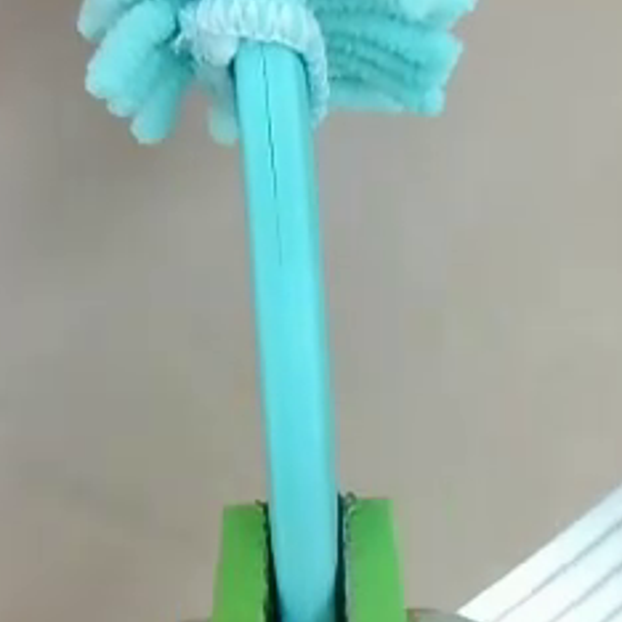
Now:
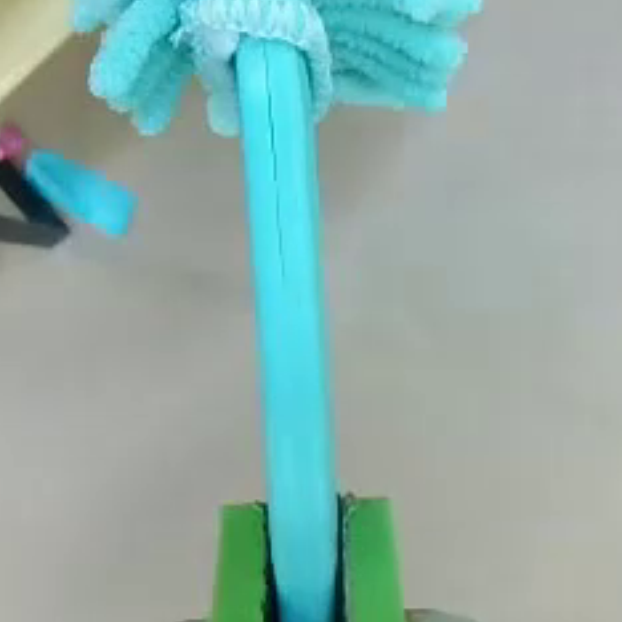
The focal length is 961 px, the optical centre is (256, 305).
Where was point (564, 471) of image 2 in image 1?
[12, 515]
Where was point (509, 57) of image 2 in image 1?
[15, 137]
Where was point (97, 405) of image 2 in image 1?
out of view
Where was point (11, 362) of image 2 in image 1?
out of view
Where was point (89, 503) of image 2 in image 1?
out of view
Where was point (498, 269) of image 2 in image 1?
out of view
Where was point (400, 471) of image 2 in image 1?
out of view
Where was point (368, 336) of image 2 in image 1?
out of view
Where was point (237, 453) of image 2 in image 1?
out of view
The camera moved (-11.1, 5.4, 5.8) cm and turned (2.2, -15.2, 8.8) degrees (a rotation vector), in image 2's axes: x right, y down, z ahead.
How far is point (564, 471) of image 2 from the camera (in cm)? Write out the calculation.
In image 1: (12, 515)
Lens distortion: too large to triangulate
Depth by eye ≈ 39.3 cm
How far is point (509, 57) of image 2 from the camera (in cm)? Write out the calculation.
In image 1: (15, 137)
Lens distortion: too large to triangulate
Depth by eye ≈ 39.2 cm
